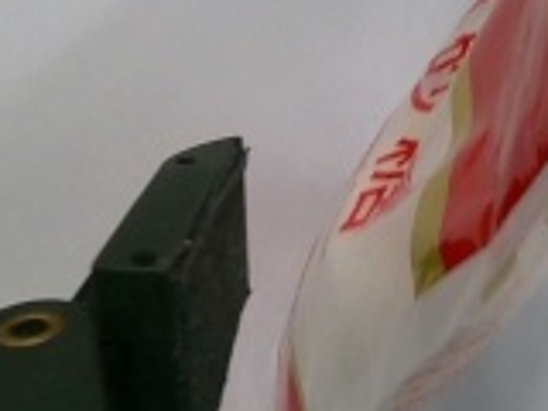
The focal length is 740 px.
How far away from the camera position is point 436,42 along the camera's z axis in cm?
28.4

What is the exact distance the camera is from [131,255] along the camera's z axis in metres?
0.078

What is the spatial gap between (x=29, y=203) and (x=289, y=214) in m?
0.079

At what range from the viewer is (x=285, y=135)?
25.6 centimetres

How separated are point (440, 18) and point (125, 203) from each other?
0.146m

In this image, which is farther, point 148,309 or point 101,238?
point 101,238

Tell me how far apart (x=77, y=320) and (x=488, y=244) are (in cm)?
5.4

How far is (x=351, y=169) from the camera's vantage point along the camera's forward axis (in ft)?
0.822

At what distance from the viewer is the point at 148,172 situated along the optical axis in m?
0.242

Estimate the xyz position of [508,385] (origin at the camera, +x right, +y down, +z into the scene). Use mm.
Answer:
(70, 53, 216)

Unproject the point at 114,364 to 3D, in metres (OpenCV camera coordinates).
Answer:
(-0.016, 0.016, 0.078)

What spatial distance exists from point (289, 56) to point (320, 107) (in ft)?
0.084

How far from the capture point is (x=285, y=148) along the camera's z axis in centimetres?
25.3

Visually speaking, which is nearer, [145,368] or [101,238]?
[145,368]

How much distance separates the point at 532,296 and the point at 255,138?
0.105 m

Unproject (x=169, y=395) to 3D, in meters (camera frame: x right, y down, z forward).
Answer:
(-0.010, 0.019, 0.078)

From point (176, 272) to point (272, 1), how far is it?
228 millimetres

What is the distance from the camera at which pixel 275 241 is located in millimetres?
234

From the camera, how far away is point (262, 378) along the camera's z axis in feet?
0.695

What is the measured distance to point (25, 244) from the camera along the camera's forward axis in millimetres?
226
